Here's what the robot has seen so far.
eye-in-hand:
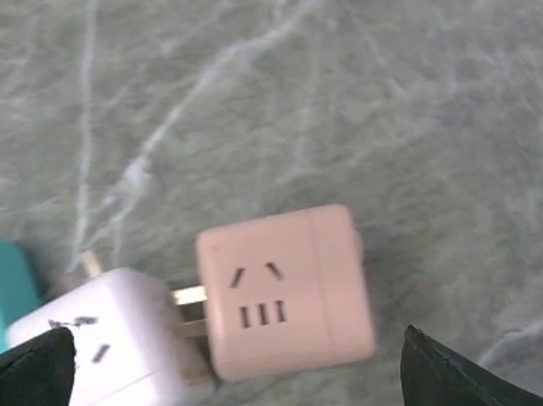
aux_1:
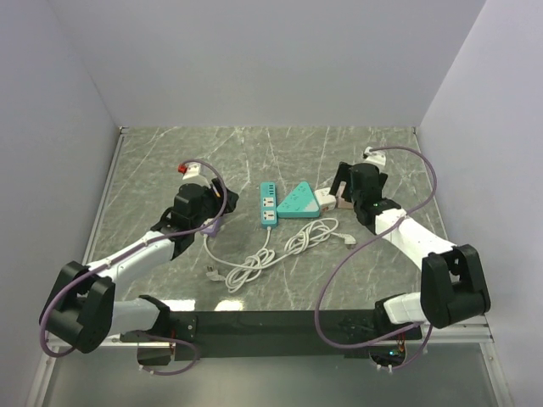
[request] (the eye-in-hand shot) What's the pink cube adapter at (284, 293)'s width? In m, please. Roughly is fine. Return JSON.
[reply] {"estimate_m": 0.06}
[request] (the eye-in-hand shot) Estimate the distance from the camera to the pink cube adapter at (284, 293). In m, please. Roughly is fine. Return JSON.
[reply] {"estimate_m": 0.20}
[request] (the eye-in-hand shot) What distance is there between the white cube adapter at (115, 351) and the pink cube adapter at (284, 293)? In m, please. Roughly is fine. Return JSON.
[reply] {"estimate_m": 0.06}
